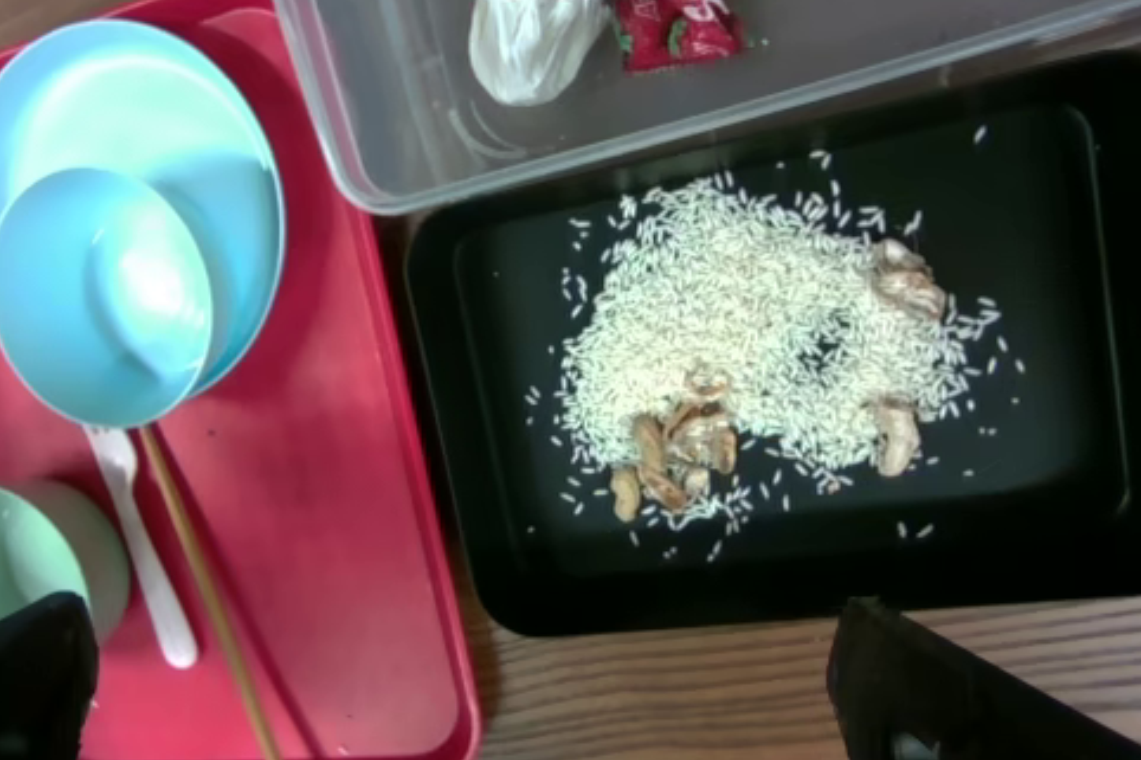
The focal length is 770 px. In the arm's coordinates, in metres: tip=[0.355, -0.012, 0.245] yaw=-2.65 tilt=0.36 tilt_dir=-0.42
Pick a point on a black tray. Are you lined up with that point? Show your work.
Black tray: at (1080, 517)
Going straight down, the gripper lands at: (594, 350)
Gap right in the image ≈ 0.192 m
Gap up in the image ≈ -0.060 m
Image right, in the arm's axes = (cos(yaw), sin(yaw)) = (cos(-2.65), sin(-2.65)) = (-0.882, -0.472)
Image up, in the arm's axes = (-sin(yaw), cos(yaw)) = (0.472, -0.882)
Move = gap right × image right + gap up × image up = 0.192 × (-0.882, -0.472) + (-0.060) × (0.472, -0.882) = (-0.198, -0.038) m
Goal = tip + move = (0.355, -0.012) + (-0.198, -0.038) = (0.157, -0.050) m
Distance to move = √((-0.198)² + (-0.038)²) = 0.202 m
Lined up (within 0.02 m)? 0.202 ≥ 0.02, so no
